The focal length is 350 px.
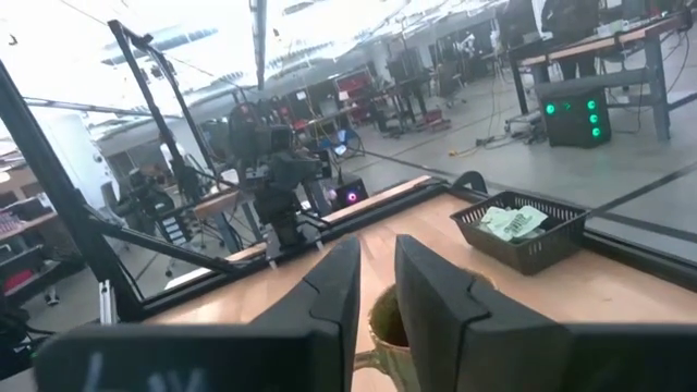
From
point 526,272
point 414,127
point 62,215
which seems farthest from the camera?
point 414,127

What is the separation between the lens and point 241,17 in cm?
409.5

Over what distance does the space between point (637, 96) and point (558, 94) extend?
1.885 ft

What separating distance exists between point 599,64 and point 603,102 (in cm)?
52.5

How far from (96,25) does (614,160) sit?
4.819 meters

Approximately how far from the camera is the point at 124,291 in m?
0.731

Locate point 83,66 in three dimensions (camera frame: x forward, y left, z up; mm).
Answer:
(3563, 2686, 1281)

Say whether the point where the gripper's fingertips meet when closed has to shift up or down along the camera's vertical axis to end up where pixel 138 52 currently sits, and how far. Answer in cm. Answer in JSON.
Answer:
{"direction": "up", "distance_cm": 98.7}

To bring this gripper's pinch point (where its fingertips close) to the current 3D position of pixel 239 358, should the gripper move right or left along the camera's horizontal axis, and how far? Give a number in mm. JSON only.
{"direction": "left", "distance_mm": 21}

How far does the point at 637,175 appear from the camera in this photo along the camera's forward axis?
232.3 centimetres

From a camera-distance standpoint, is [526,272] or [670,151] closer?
[526,272]

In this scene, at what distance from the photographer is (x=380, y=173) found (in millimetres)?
4164

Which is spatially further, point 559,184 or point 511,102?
point 511,102

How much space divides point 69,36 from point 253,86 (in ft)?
6.002

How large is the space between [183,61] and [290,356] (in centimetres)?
460.9

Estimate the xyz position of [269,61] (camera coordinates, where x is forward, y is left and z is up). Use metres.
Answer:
(4.513, 0.989, 1.680)

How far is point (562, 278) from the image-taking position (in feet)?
1.334

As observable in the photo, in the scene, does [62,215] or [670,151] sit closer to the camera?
[62,215]

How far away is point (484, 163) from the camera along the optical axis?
3646 mm

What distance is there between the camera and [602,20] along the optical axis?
290.4cm

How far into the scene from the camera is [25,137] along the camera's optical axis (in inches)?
25.20

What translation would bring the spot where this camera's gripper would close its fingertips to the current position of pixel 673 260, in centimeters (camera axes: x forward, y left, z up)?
(24.0, -31.6, -5.0)

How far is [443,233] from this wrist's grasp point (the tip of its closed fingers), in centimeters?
53.9

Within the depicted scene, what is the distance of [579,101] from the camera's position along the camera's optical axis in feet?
9.807

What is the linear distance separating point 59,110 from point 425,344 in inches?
182.75

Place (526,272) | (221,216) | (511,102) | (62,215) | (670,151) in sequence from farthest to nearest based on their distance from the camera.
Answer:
(511,102)
(670,151)
(221,216)
(62,215)
(526,272)

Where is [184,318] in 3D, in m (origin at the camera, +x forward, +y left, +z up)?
(0.674, 0.311, -0.242)
